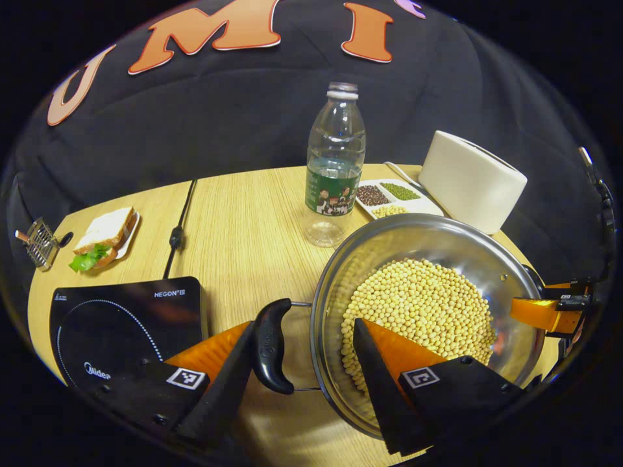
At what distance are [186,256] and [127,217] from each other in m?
0.15

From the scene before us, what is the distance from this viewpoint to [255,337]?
0.12 meters

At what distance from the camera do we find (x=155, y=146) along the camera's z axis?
1.183 feet

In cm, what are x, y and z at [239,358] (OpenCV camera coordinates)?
(-3.9, 7.9, 9.1)

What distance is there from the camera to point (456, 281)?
0.20 meters

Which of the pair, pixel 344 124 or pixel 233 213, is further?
pixel 233 213

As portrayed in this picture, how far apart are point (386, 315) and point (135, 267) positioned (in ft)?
1.02

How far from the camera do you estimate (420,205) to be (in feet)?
1.17

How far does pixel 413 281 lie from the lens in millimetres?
212

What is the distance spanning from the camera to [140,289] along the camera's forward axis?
0.471 feet

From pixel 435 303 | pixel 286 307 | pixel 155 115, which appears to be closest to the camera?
pixel 286 307

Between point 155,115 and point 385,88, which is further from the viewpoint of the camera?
point 385,88

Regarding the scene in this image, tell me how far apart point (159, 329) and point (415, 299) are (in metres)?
0.25

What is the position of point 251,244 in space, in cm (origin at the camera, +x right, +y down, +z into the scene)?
(-7.9, 1.6, 26.5)

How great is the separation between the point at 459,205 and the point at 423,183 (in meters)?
0.13

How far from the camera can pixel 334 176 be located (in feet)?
0.63

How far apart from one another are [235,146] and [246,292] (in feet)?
1.36

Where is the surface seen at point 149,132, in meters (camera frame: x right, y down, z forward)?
(-0.386, -0.281, 0.327)

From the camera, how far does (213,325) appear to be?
171mm

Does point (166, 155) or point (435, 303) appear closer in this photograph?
point (435, 303)

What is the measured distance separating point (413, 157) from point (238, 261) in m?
0.68

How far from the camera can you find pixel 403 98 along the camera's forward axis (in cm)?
43.7

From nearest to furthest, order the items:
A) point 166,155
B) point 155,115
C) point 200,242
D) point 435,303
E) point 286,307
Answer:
1. point 286,307
2. point 435,303
3. point 200,242
4. point 155,115
5. point 166,155
